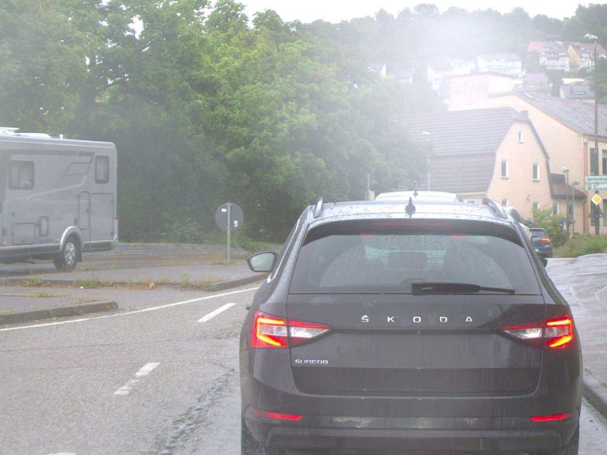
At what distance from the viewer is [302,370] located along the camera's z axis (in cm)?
678

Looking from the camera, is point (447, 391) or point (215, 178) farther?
point (215, 178)

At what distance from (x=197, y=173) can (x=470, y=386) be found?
37529 mm

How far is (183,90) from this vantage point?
43.4 m

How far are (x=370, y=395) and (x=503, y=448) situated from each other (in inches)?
25.6

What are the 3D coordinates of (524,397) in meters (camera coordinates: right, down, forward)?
(0.99, 0.76, 6.70)

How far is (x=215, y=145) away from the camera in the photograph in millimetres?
45712

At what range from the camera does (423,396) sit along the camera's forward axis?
6.69 meters

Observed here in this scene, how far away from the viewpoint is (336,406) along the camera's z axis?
267 inches

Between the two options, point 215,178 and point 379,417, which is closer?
point 379,417

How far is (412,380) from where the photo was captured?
6.71 meters

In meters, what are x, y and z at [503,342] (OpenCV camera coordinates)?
(0.88, 0.50, 6.59)

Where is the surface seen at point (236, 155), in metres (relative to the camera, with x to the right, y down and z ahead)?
(-2.09, -2.25, 46.96)

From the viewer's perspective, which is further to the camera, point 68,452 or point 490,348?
point 68,452

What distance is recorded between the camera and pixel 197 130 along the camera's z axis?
45.4 meters

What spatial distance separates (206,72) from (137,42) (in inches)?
85.5

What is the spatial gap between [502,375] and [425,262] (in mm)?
607

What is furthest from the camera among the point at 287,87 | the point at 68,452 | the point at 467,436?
the point at 287,87

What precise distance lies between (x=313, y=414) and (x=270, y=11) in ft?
203

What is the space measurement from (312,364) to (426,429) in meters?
0.59

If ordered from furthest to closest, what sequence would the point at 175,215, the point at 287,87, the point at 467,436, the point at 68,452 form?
the point at 287,87 → the point at 175,215 → the point at 68,452 → the point at 467,436

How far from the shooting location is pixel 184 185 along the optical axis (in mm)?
43762

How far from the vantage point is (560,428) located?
264 inches
